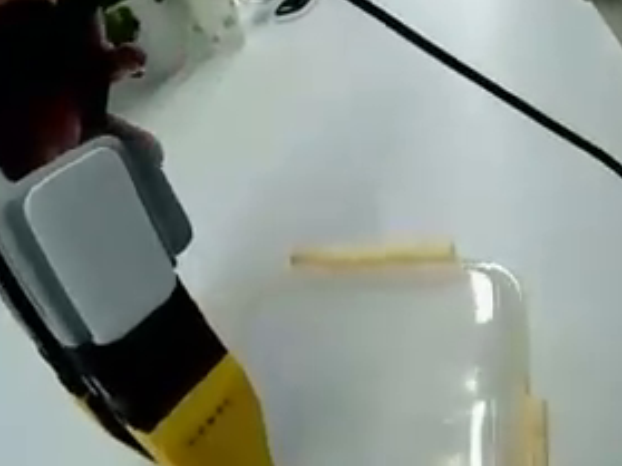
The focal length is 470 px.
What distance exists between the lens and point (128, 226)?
7.7 cm

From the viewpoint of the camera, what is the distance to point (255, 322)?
0.879 ft

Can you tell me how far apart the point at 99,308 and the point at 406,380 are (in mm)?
169

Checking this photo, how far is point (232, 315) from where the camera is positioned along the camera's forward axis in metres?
0.279

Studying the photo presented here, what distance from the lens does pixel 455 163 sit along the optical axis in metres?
0.302

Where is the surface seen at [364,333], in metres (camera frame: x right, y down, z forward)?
(0.027, 0.051, 0.237)

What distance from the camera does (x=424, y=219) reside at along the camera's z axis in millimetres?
276

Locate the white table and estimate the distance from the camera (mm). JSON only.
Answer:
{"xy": [377, 96], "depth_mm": 393}

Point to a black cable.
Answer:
(491, 90)

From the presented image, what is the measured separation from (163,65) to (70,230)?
1.972 feet

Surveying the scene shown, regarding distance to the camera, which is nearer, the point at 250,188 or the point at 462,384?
the point at 462,384

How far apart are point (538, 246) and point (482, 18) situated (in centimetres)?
33.0

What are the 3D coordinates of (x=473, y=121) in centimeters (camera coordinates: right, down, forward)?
(11.6, -8.4, 32.7)

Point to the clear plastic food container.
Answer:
[389, 409]

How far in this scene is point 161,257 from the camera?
8.2cm

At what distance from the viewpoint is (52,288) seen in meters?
0.071

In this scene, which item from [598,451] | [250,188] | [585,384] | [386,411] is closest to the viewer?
[598,451]

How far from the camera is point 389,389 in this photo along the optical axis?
21.1cm

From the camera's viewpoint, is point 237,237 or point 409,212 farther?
point 237,237

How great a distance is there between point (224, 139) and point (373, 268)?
0.232 m
